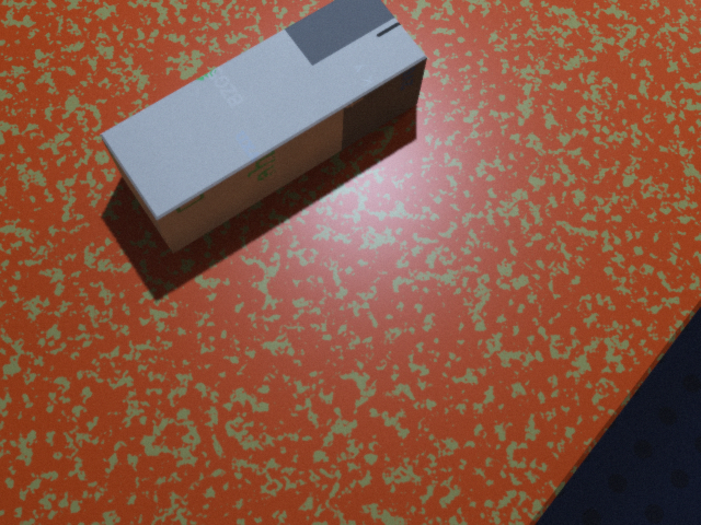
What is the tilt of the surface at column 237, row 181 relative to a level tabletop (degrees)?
About 90 deg.
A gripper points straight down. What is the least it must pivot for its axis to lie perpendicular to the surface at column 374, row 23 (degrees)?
About 0 deg.
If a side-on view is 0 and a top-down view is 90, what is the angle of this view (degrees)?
About 72 deg.
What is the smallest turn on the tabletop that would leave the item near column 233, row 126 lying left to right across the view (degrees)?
About 35 deg.
